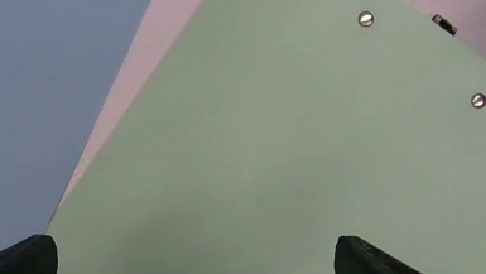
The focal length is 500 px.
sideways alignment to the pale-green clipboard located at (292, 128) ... Right 2 inches.
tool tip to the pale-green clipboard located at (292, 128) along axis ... 4 inches.
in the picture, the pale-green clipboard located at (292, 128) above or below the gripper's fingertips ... Above.
